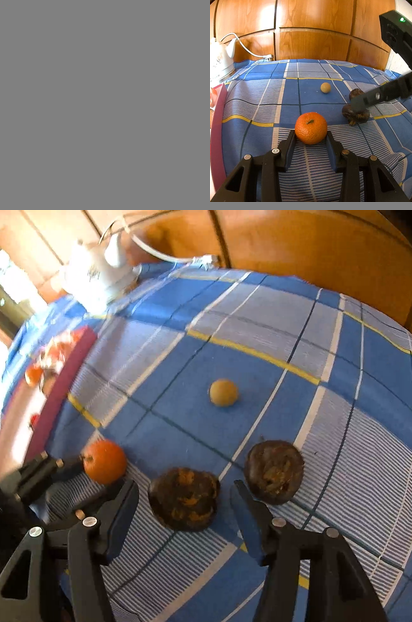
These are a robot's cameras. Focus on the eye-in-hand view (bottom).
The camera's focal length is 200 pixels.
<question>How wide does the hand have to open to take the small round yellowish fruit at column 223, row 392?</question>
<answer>I'd say 1.0 inches.</answer>
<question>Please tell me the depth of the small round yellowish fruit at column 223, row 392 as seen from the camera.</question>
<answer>It's 6.2 inches away.</answer>
